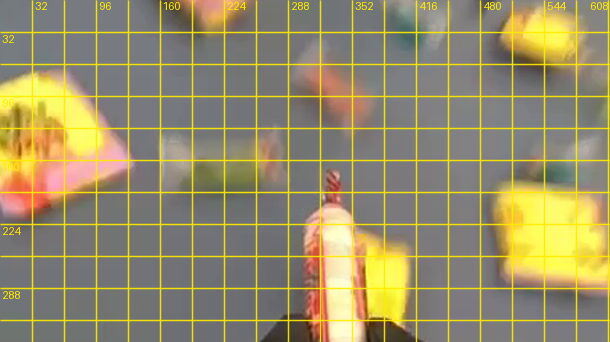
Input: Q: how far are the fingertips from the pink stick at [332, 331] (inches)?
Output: 0.4
